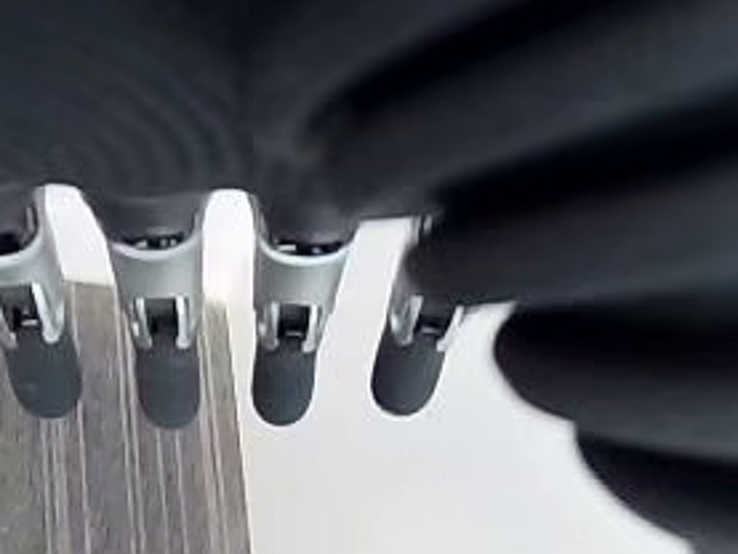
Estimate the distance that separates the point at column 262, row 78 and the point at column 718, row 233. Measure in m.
0.04
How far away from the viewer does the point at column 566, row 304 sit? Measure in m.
0.08
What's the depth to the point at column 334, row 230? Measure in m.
0.13
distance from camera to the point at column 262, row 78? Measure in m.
0.07
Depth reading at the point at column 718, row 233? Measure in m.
0.07
